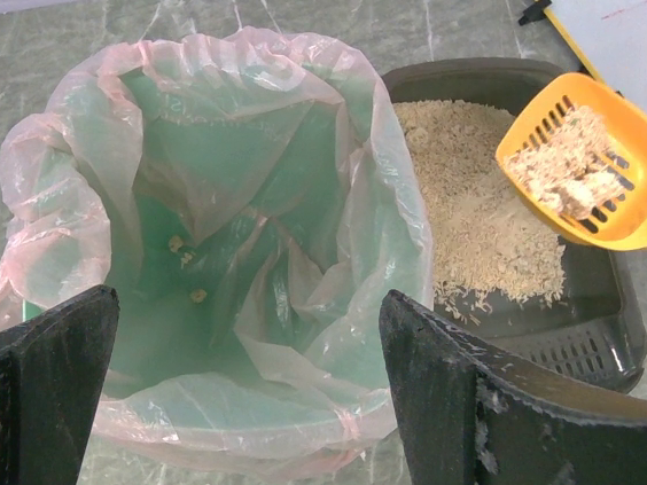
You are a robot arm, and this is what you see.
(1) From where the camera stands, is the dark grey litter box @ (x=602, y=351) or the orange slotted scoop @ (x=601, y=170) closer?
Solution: orange slotted scoop
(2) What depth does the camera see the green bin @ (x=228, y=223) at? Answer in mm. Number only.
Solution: 429
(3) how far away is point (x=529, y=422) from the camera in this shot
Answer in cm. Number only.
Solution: 6.9
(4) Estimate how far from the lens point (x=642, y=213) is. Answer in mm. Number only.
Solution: 347
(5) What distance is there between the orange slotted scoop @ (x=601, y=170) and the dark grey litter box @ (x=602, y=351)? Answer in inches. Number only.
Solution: 7.8
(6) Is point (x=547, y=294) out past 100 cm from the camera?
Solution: no
